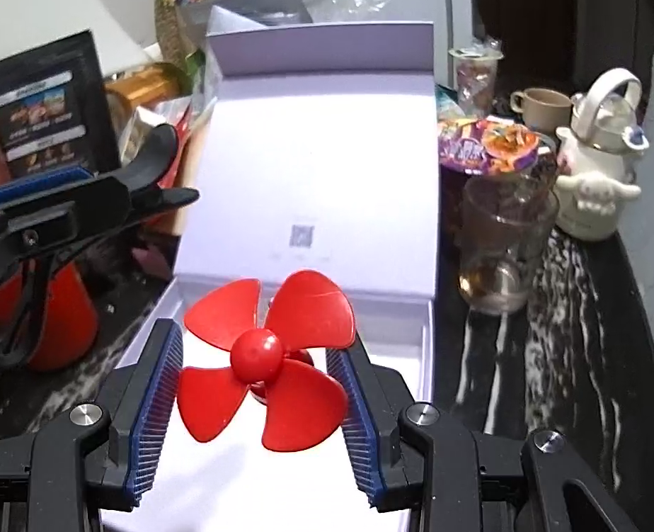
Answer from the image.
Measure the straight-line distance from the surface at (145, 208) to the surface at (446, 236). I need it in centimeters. 37.2 centimeters
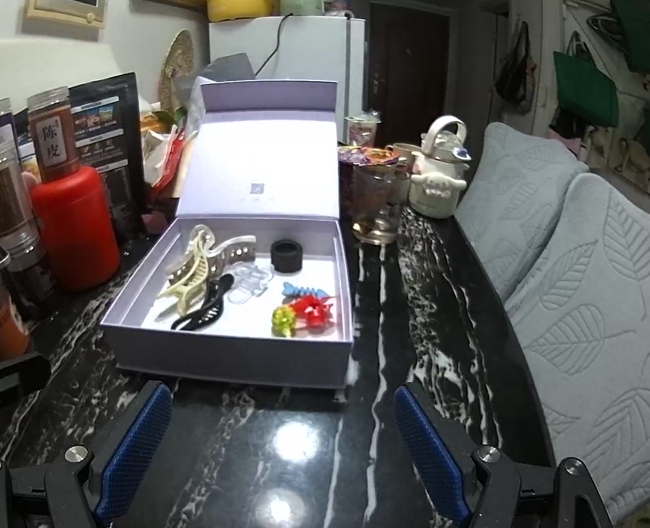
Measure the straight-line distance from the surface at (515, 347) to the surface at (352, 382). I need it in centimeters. 20.8 centimeters
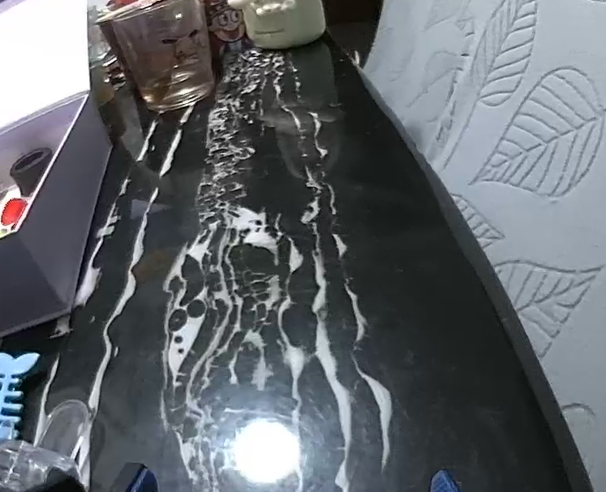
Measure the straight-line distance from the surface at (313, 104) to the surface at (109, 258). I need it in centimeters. 21.6 centimeters
